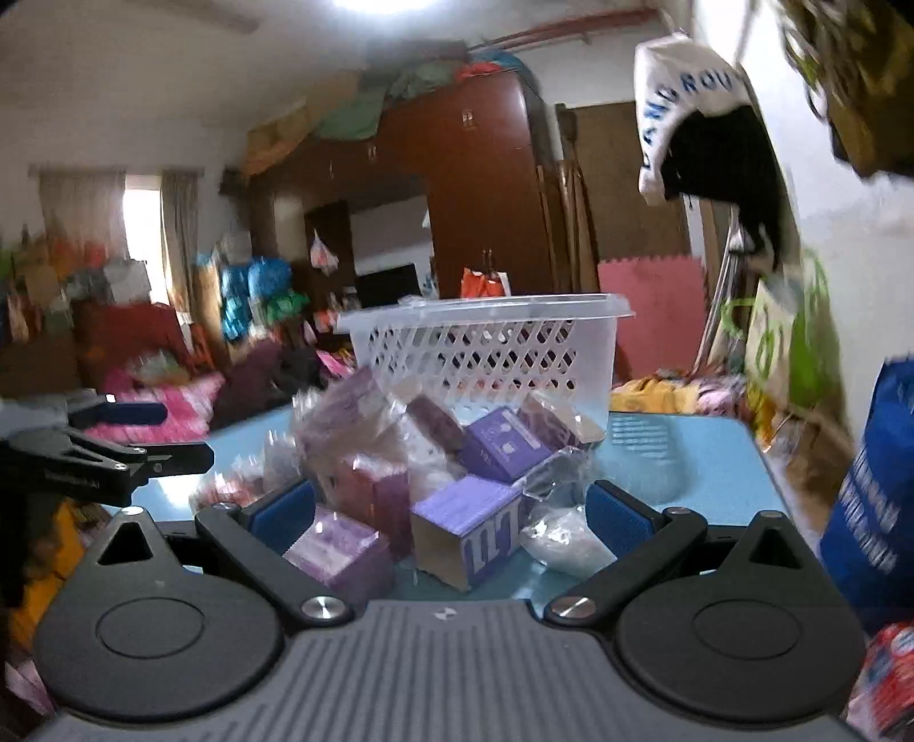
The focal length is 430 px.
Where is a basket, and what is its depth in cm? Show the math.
Location: (486, 348)
Edges: (343, 317), (613, 362)
Size in pixels = sqrt((613 - 343)**2 + (362 - 317)**2) = 274 px
Physical size ~ 25.3 cm
Distance from the camera = focal length * physical size / size in pixels = 430 * 25.3 / 274 = 39.7 cm
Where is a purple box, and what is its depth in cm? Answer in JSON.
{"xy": [466, 531], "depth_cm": 18.8}
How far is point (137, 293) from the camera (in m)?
2.557
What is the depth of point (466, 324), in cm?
36.0
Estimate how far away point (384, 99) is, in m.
2.569
